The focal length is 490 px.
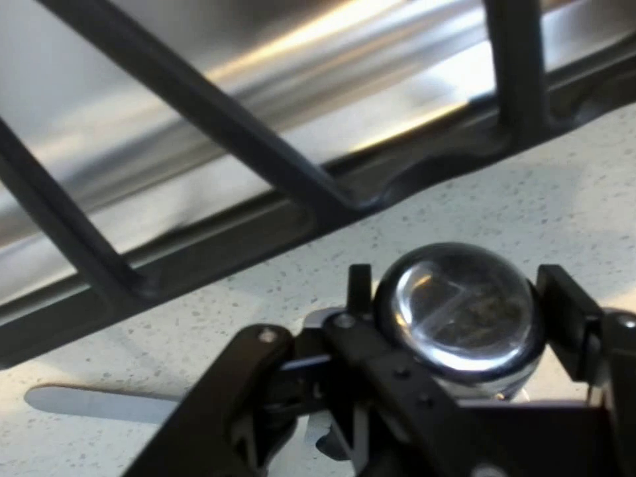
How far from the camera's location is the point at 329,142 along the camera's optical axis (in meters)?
0.176

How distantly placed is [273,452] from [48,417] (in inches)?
7.71

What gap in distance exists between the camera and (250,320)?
236 mm

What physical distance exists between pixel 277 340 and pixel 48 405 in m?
0.193

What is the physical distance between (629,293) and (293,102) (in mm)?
229

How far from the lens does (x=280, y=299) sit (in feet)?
0.754

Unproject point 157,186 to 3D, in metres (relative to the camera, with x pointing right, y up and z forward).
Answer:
(-0.058, 0.019, 0.184)

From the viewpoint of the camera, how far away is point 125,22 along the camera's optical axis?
105 mm

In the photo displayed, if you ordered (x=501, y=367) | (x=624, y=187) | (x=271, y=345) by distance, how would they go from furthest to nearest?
(x=624, y=187)
(x=501, y=367)
(x=271, y=345)

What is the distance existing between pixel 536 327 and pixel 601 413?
53mm

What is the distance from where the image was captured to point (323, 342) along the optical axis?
122mm

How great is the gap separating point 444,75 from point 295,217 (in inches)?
2.91

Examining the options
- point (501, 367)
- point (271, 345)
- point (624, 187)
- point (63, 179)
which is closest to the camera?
point (271, 345)

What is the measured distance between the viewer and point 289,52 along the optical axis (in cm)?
16.2

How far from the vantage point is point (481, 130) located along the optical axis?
0.141 m

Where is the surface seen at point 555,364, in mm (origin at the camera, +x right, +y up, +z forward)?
(158, -84, 310)

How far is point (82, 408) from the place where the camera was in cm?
25.8

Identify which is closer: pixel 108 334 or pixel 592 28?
pixel 592 28

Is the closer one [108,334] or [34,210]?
[34,210]

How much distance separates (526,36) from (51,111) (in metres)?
0.149

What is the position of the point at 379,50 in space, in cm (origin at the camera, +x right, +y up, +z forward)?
(2.1, 6.3, 16.3)

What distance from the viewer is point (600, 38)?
0.155 metres

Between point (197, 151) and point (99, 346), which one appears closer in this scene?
point (197, 151)
